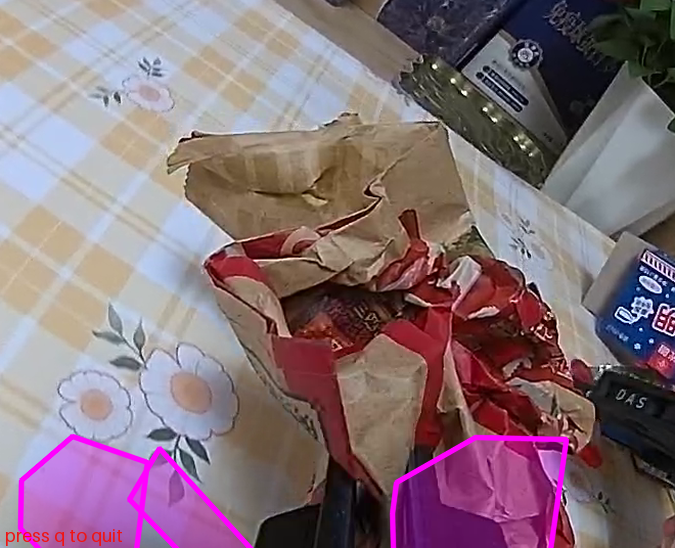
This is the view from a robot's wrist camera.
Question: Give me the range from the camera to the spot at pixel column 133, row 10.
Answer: about 0.369 m

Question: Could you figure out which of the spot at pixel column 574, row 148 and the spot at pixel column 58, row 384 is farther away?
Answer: the spot at pixel column 574, row 148

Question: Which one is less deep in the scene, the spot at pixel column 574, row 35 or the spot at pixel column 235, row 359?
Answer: the spot at pixel column 235, row 359

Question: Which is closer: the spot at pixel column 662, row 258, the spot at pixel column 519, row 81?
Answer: the spot at pixel column 662, row 258

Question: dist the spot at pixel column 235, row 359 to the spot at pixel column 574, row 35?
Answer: about 0.723 m

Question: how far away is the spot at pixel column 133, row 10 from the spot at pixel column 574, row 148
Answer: about 0.507 m

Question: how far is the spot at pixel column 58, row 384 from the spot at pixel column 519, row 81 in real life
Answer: about 0.777 m

